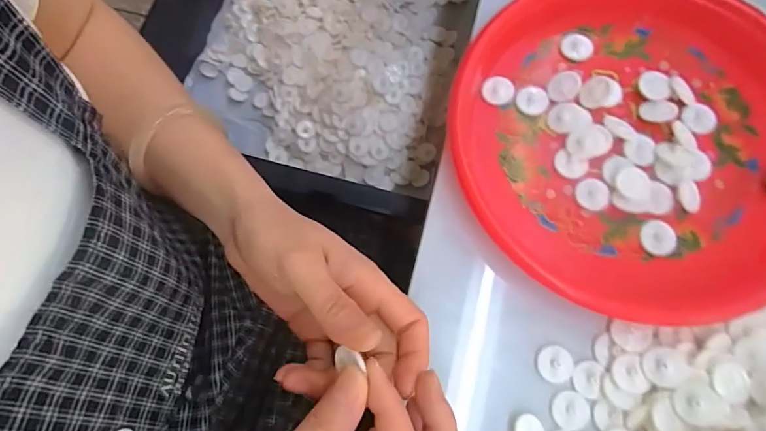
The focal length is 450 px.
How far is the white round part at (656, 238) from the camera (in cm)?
28.2
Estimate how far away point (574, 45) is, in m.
0.32
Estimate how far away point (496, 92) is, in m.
0.32
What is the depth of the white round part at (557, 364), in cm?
26.9
